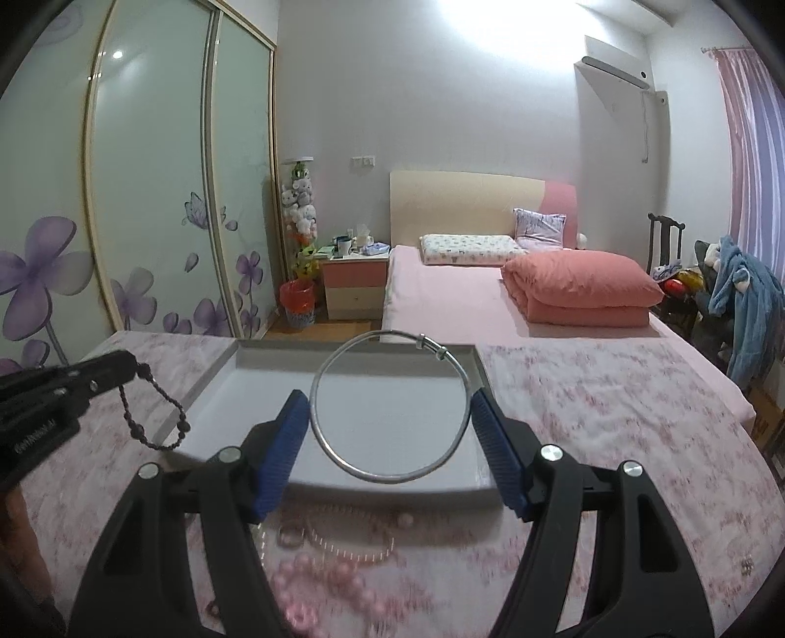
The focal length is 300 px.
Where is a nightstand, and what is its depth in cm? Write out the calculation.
Pixel: (355, 280)
Edges: (354, 254), (356, 318)
Size in the image = sqrt((356 - 354)**2 + (318 - 254)**2) = 64 px
Real size ~ 45.3 cm
Distance from the camera = focal length * real size / size in the image = 300 * 45.3 / 64 = 212.3 cm
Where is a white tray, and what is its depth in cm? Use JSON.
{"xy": [391, 404], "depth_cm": 32.1}
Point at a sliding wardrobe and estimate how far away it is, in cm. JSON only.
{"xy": [140, 231], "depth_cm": 84.3}
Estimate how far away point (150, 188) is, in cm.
85.0
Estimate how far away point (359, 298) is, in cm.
206.1
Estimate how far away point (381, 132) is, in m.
1.87
